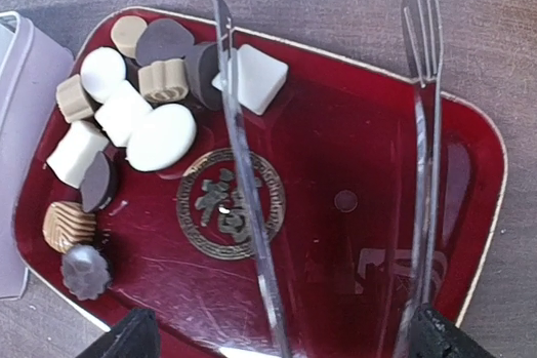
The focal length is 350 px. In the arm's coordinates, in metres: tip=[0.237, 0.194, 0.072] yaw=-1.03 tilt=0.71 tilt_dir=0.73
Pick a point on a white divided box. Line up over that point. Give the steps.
White divided box: at (9, 52)
Going straight down, the gripper lands at: (302, 295)
Offset right in the image: about -0.160 m
Offset up in the image: about 0.123 m
Image right, in the arm's axes = (cos(yaw), sin(yaw)) = (cos(-1.03), sin(-1.03)) = (0.515, -0.857)
Image up, in the arm's axes = (-sin(yaw), cos(yaw)) = (0.857, 0.515)
Move = offset right * image right + offset up * image up = -0.160 * (0.515, -0.857) + 0.123 * (0.857, 0.515) = (0.023, 0.200) m
New position = tip + move = (0.237, 0.194) + (0.023, 0.200) = (0.260, 0.394) m
Length of the move = sqrt(0.023^2 + 0.200^2) = 0.201 m
Lined up already (within 0.02 m)? 0.201 >= 0.02, so no
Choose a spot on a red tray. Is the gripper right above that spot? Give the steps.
Red tray: at (335, 133)
Going straight down, the gripper lands at: (302, 295)
Offset right in the image: about 0.019 m
Offset up in the image: about 0.076 m
Image right, in the arm's axes = (cos(yaw), sin(yaw)) = (cos(-1.03), sin(-1.03)) = (0.515, -0.857)
Image up, in the arm's axes = (-sin(yaw), cos(yaw)) = (0.857, 0.515)
Move = offset right * image right + offset up * image up = 0.019 * (0.515, -0.857) + 0.076 * (0.857, 0.515) = (0.075, 0.023) m
New position = tip + move = (0.237, 0.194) + (0.075, 0.023) = (0.312, 0.217) m
Length of the move = sqrt(0.075^2 + 0.023^2) = 0.078 m
Lined up (within 0.02 m)? 0.078 >= 0.02, so no
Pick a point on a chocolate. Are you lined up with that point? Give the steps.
Chocolate: at (98, 188)
Going straight down, the gripper lands at: (302, 295)
Offset right in the image: about -0.103 m
Offset up in the image: about 0.050 m
Image right, in the arm's axes = (cos(yaw), sin(yaw)) = (cos(-1.03), sin(-1.03)) = (0.515, -0.857)
Image up, in the arm's axes = (-sin(yaw), cos(yaw)) = (0.857, 0.515)
Move = offset right * image right + offset up * image up = -0.103 * (0.515, -0.857) + 0.050 * (0.857, 0.515) = (-0.010, 0.114) m
New position = tip + move = (0.237, 0.194) + (-0.010, 0.114) = (0.227, 0.308) m
Length of the move = sqrt((-0.010)^2 + 0.114^2) = 0.114 m
Lined up (within 0.02 m)? 0.114 >= 0.02, so no
